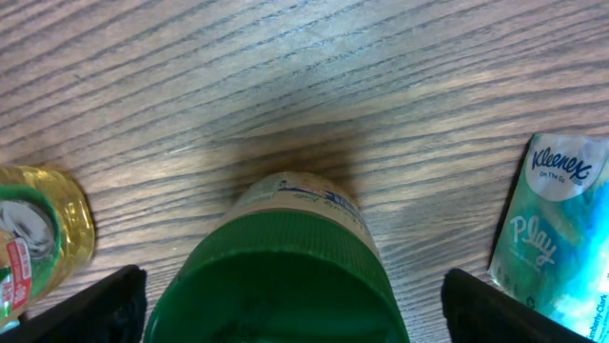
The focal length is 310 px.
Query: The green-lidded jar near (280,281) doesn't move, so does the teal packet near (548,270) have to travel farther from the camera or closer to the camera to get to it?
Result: Closer
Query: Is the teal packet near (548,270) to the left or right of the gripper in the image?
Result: Right
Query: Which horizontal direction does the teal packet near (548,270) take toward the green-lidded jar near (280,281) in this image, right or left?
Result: Left
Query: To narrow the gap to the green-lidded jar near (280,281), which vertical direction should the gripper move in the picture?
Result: Up
